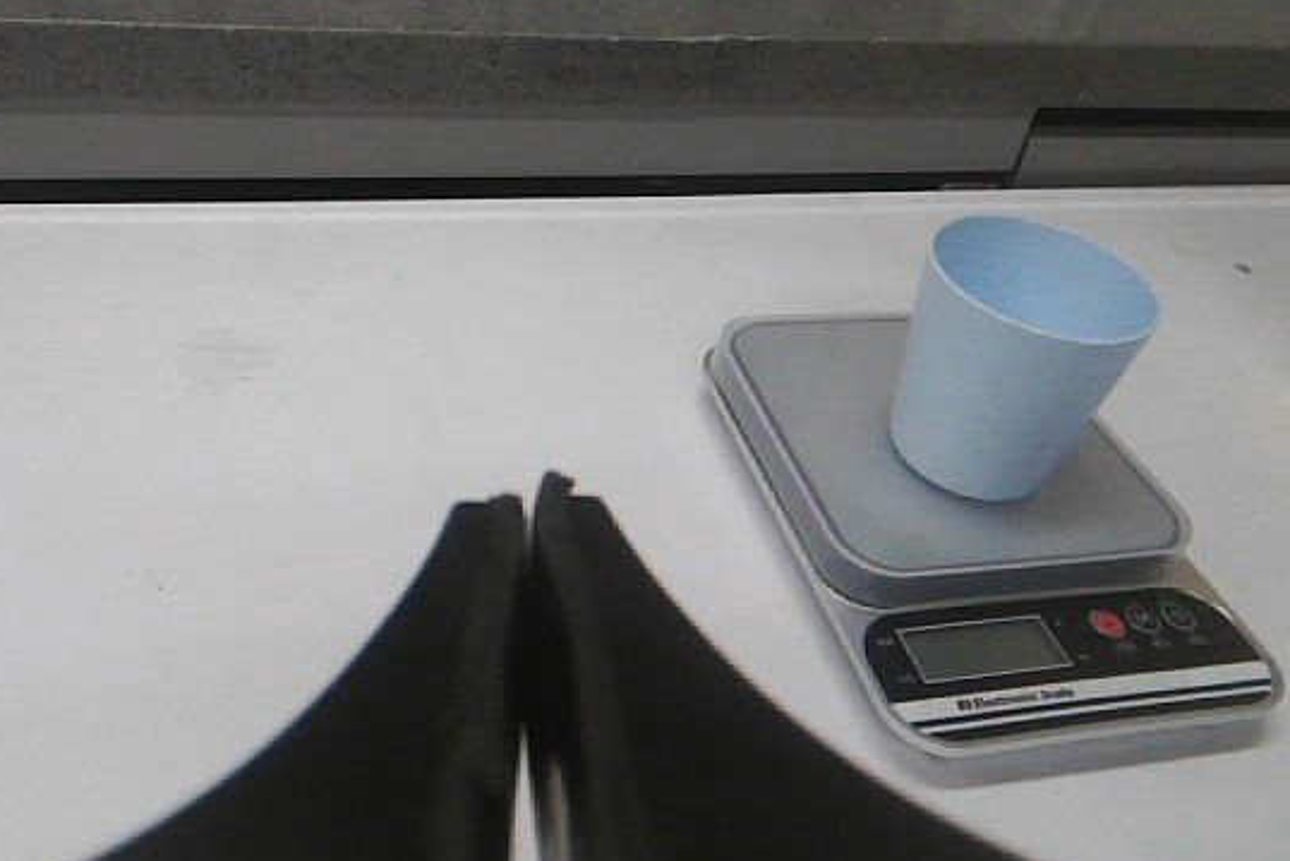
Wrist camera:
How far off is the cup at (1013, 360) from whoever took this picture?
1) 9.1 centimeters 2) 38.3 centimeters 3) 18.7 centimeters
2
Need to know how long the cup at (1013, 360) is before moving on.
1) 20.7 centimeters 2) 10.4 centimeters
2
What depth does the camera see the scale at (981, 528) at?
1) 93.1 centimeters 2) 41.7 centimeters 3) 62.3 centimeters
2
